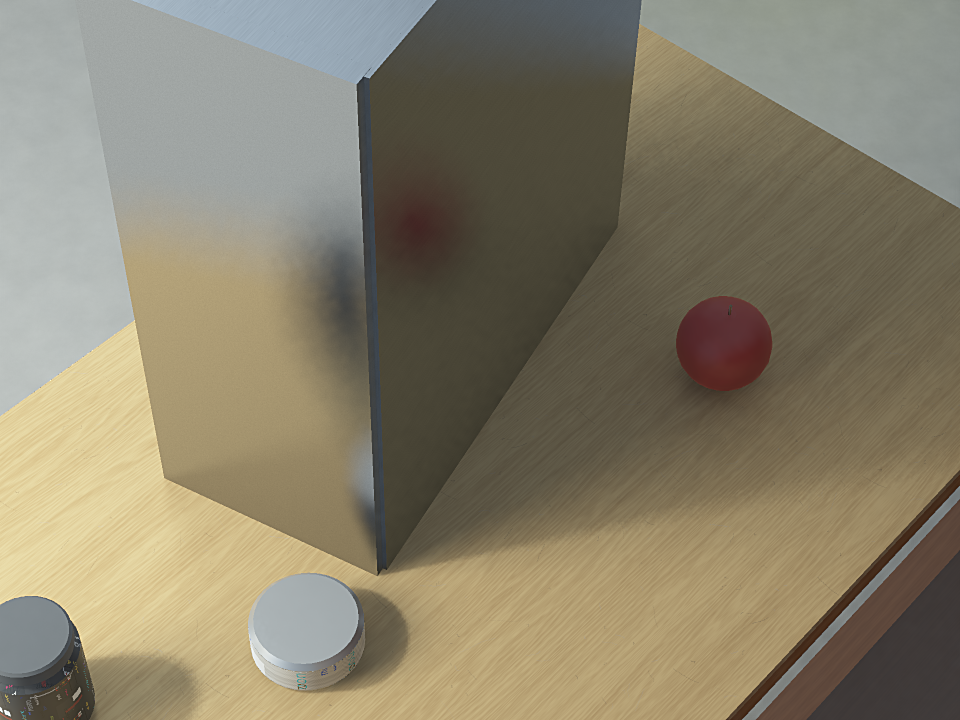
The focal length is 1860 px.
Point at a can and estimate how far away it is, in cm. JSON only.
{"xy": [306, 631], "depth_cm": 135.5}
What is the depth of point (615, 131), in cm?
155.1
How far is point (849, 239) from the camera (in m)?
1.67
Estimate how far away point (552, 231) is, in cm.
149.4
